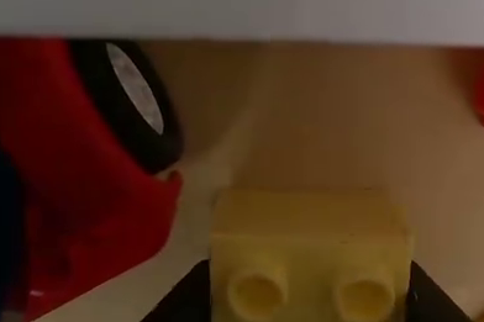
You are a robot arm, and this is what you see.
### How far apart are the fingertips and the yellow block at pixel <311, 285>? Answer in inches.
~0.7 inches

